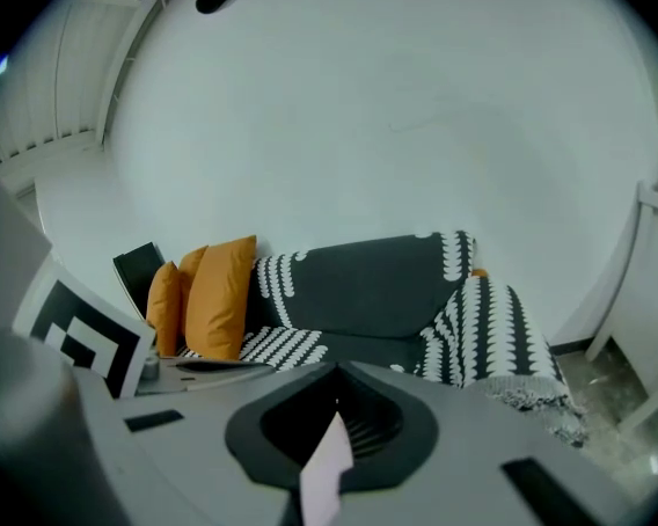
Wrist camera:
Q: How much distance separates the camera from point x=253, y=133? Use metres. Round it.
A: 0.51 metres
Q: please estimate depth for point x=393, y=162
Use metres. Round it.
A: 0.41 metres
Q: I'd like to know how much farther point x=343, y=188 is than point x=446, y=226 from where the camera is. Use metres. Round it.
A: 0.07 metres
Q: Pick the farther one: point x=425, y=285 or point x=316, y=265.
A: Point x=316, y=265
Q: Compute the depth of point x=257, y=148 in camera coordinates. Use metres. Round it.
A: 0.53 metres
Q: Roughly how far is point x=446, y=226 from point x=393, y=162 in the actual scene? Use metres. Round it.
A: 0.22 metres
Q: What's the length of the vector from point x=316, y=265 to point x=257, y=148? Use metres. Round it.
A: 0.46 metres
